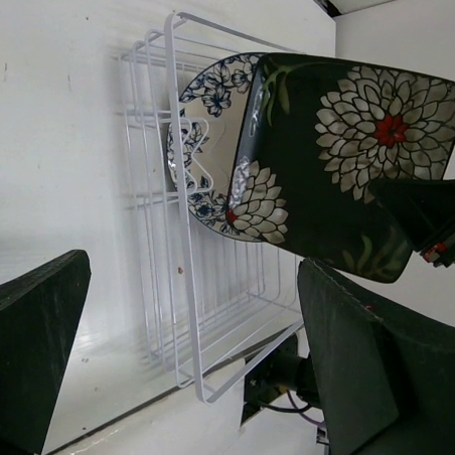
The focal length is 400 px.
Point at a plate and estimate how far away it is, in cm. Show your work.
Location: (212, 102)
Endpoints: (219, 232), (221, 60)
Span in the image = √((221 - 219)² + (232 - 60)²) = 172 px
Actual span ≈ 20.3 cm
Depth = focal length × actual span / span in the image = 400 × 20.3 / 172 = 47.2 cm
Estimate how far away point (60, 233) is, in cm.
39.9
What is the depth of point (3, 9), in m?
0.345
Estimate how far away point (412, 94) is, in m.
0.349
